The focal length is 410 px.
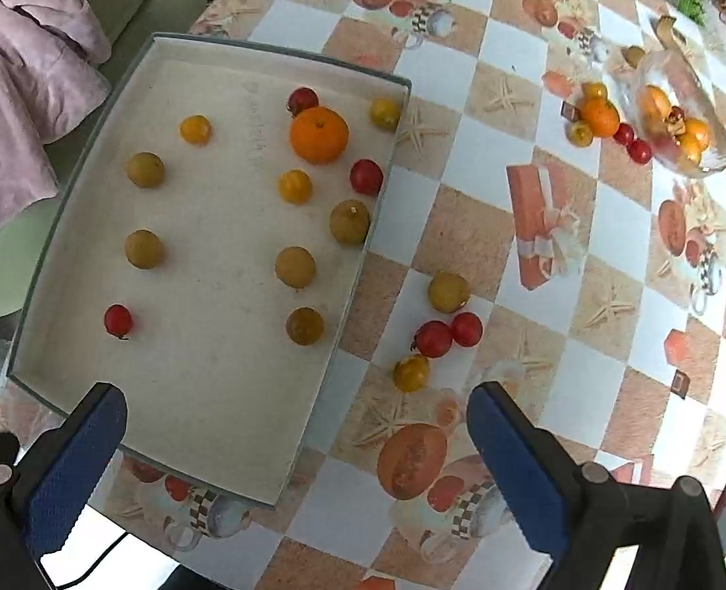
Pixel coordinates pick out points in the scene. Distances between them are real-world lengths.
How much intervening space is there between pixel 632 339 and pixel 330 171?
0.862 ft

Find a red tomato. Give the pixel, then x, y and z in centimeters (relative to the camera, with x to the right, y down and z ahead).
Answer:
(118, 320), at (-15.5, 1.9, 22.8)

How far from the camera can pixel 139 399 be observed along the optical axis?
0.778 feet

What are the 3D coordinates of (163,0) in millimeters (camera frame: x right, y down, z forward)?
(-363, -575, 569)

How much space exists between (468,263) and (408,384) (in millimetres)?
90

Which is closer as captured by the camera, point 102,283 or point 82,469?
point 82,469

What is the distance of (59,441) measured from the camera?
0.224 feet

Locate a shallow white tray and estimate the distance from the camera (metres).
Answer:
(67, 243), 0.234 metres

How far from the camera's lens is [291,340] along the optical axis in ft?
0.825

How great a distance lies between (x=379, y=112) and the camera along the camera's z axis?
0.862ft

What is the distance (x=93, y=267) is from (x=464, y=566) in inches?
13.39

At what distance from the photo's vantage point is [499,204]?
10.91 inches

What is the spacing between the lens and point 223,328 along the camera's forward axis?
0.814ft

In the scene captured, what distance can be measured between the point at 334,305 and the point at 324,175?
0.289 feet

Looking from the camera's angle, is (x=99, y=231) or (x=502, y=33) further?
(x=502, y=33)

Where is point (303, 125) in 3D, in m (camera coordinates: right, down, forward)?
(-0.035, -0.107, 0.241)

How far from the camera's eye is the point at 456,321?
9.83 inches

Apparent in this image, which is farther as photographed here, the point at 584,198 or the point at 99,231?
the point at 584,198

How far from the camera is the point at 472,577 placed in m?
0.233
